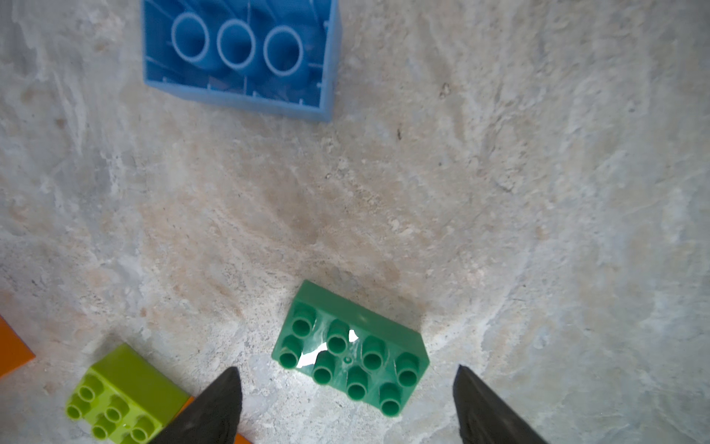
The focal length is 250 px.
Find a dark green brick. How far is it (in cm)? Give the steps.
Pixel: (350, 353)
Edge pixels: (286, 319), (418, 382)
Span in pixels = √((418 − 286)² + (382 − 319)²) = 146 px
Actual span ≈ 6.1 cm
Distance = focal length × actual span ÷ span in pixels = 250 × 6.1 ÷ 146 = 10.4 cm
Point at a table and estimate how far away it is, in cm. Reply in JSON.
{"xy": [538, 192], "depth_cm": 10.5}
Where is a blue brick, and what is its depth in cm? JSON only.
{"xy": [237, 57], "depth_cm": 8.9}
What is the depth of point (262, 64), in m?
0.088
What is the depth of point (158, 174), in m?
0.120
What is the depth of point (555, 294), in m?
0.114
